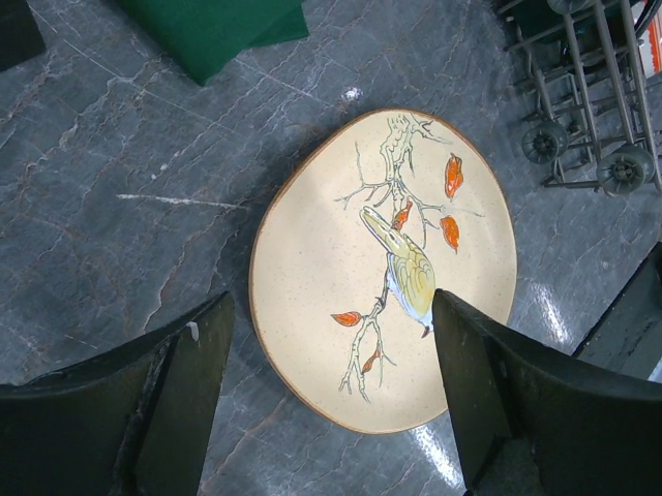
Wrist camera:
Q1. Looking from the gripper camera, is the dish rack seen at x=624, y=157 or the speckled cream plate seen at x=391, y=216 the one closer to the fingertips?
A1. the speckled cream plate

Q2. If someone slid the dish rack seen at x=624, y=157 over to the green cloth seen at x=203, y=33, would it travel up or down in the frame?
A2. up

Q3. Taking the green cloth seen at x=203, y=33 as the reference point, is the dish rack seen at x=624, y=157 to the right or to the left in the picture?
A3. right

